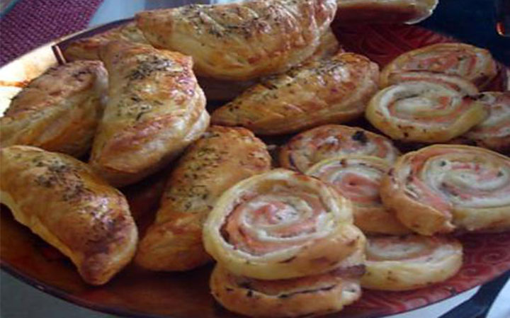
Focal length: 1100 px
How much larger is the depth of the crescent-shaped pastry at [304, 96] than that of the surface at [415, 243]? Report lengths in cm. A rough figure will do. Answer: 8
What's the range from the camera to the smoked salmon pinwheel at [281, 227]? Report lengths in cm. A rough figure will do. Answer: 47
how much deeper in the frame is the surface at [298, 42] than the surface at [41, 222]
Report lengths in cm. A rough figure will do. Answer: 9
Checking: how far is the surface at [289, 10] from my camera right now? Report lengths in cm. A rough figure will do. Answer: 59
